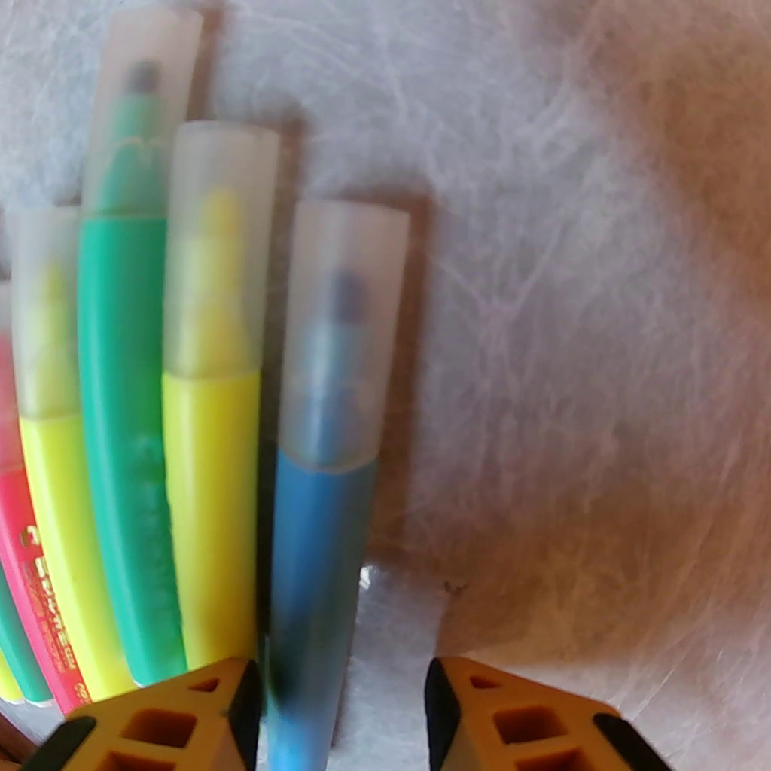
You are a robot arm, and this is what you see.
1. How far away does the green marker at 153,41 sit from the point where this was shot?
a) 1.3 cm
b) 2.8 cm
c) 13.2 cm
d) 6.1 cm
d
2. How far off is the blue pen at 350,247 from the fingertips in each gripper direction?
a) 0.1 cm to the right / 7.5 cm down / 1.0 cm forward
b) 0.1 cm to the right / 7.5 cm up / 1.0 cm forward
b
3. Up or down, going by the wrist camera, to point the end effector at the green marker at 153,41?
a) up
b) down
a
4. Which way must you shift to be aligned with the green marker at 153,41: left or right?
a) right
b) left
b
